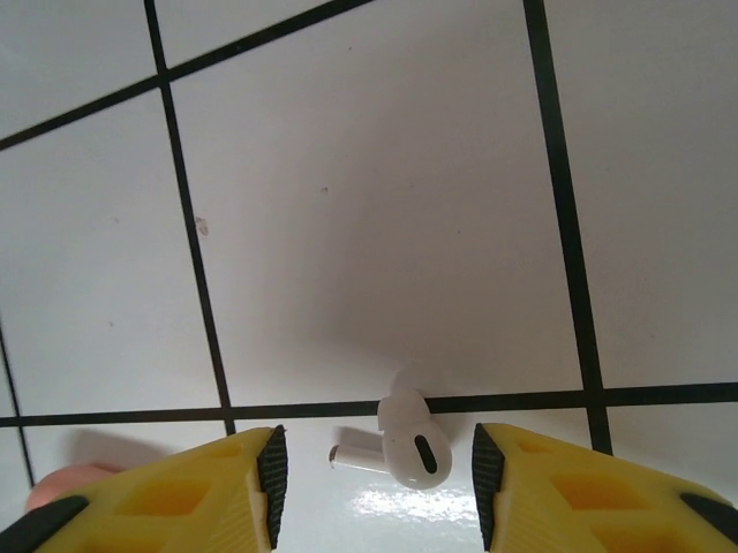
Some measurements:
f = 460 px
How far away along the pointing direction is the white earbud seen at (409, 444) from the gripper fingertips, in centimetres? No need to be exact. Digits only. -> 1
